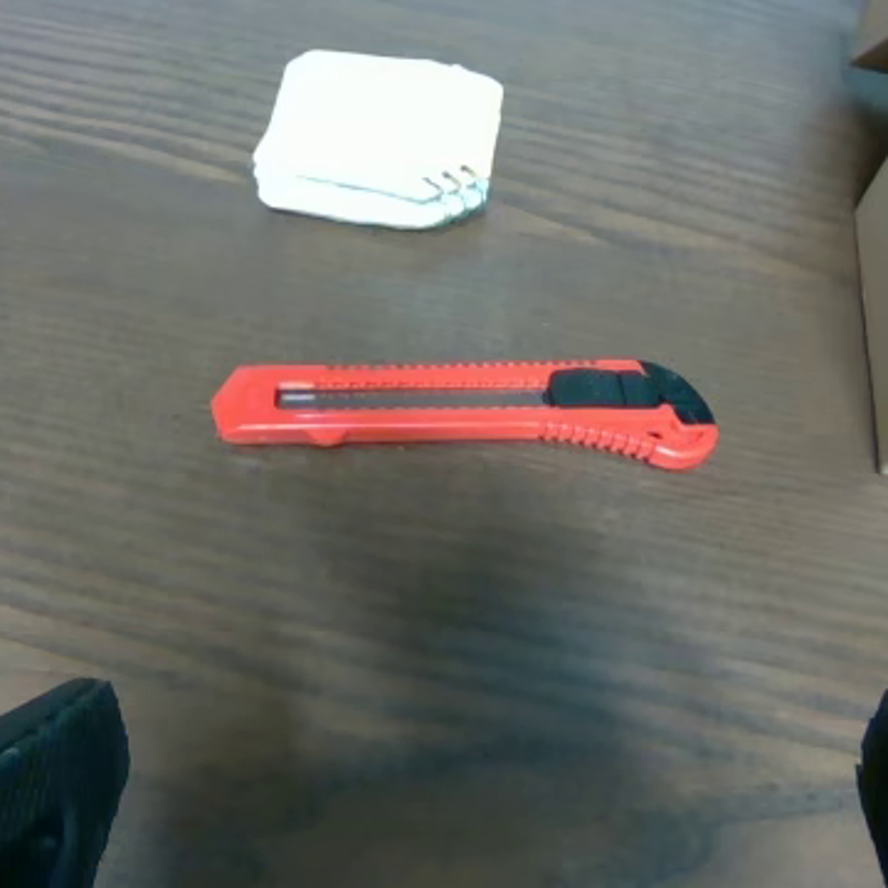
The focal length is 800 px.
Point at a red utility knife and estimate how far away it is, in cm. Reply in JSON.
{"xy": [612, 405], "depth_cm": 24.0}
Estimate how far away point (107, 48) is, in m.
0.321
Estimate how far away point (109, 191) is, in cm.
27.6
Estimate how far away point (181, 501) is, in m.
0.215
